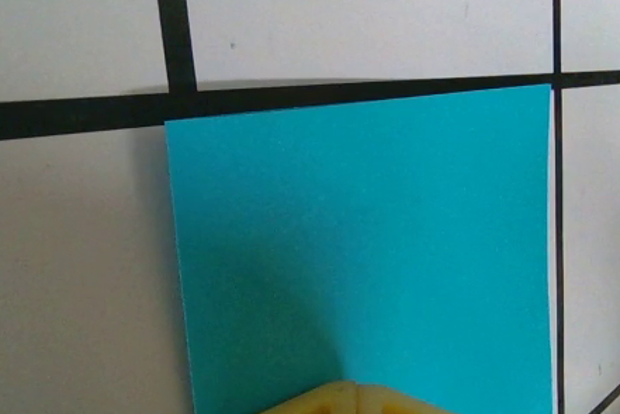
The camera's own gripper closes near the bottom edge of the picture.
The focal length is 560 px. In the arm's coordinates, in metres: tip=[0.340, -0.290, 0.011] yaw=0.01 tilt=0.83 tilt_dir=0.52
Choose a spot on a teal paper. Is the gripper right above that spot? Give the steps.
Teal paper: at (364, 241)
Spot straight below the gripper: (340, 408)
Error right in the image ≈ 0.005 m
Error up in the image ≈ 0.029 m
Image right, in the arm's axes = (cos(yaw), sin(yaw)) = (cos(0.01), sin(0.01)) = (1.000, 0.010)
Image up, in the arm's axes = (-sin(yaw), cos(yaw)) = (-0.010, 1.000)
Move = error right × image right + error up × image up = 0.005 × (1.000, 0.010) + 0.029 × (-0.010, 1.000) = (0.005, 0.029) m
Target = tip + move = (0.340, -0.290) + (0.005, 0.029) = (0.345, -0.261) m
Distance to move = √(0.005² + 0.029²) = 0.029 m
Lined up (within 0.02 m)? 0.029 ≥ 0.02, so no
